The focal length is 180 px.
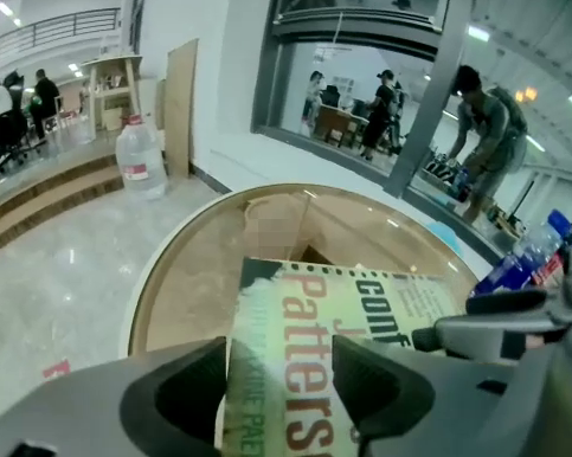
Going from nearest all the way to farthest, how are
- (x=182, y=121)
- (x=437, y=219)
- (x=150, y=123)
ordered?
(x=437, y=219)
(x=150, y=123)
(x=182, y=121)

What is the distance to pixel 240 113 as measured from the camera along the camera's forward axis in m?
0.961

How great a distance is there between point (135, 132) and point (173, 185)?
0.452 m

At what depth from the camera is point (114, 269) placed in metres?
0.601

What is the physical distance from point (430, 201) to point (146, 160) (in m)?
1.404

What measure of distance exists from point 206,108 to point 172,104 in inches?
21.55

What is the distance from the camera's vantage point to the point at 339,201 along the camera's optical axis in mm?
405

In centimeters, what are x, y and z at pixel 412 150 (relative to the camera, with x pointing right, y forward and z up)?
(45.8, 56.3, 29.3)

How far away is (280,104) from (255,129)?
236mm

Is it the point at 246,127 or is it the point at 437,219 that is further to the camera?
the point at 246,127

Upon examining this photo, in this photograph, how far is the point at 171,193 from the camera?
1059 millimetres

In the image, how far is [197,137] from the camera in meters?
1.088

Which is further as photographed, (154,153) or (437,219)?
(154,153)

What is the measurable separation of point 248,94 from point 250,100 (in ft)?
0.125

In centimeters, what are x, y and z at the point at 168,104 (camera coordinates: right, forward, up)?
(-92.3, 115.9, 103.2)

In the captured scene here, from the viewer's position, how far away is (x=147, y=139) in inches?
31.50

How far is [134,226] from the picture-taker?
80.0cm

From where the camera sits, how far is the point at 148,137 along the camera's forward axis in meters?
0.804

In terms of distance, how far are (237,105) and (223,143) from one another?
237mm

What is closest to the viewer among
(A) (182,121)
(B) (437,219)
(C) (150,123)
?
(B) (437,219)

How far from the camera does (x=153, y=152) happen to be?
0.860 meters

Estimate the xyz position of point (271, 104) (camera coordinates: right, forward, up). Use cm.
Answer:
(-8.3, 103.1, 78.5)

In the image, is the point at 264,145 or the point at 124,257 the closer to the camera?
the point at 124,257
